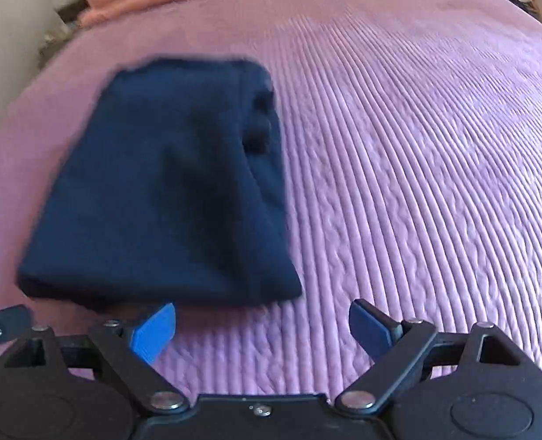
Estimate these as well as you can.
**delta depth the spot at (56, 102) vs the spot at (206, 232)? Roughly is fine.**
Taking the spot at (206, 232) as the reference, the spot at (56, 102) is farther away by 11 in.

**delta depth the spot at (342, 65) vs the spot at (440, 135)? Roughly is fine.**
Taking the spot at (440, 135) as the reference, the spot at (342, 65) is farther away by 5 in.

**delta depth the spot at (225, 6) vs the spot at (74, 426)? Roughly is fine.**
Taking the spot at (74, 426) as the reference, the spot at (225, 6) is farther away by 28 in.

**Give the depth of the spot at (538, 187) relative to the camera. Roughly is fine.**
The camera's distance to the spot at (538, 187) comes out to 11 in.

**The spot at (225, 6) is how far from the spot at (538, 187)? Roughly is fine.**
The real-world distance between the spot at (538, 187) and the spot at (225, 6) is approximately 33 in.

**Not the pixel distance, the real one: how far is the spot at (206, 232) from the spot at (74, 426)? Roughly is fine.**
distance from the spot at (206, 232) to the spot at (74, 426) is roughly 8 in

